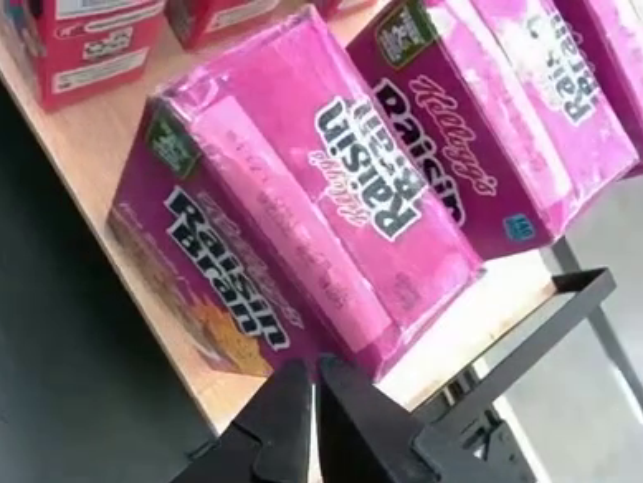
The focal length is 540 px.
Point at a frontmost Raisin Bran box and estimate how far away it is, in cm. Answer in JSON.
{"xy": [280, 220], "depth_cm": 11.1}
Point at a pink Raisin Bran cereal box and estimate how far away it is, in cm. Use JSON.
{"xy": [640, 35], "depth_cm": 14.8}
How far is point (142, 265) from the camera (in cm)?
19.9
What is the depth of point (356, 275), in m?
0.116
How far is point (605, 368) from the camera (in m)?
1.638
